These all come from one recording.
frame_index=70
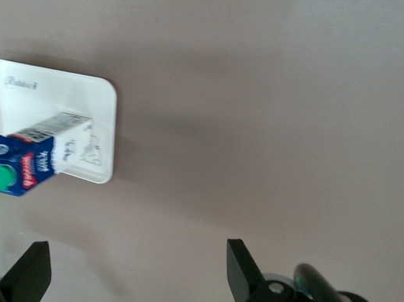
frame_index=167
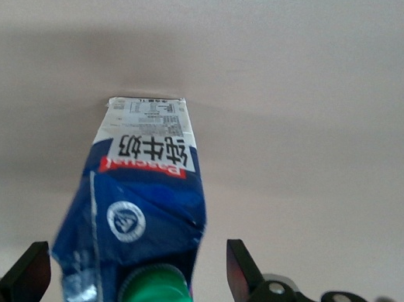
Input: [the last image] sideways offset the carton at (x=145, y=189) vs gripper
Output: 0.4 cm to the right.
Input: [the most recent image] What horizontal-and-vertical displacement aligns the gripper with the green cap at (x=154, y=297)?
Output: 0.9 cm to the right, 0.2 cm down.
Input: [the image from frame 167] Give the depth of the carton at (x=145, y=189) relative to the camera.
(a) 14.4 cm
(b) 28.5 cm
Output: a
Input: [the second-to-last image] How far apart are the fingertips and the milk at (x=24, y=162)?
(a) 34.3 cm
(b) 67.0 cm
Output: a
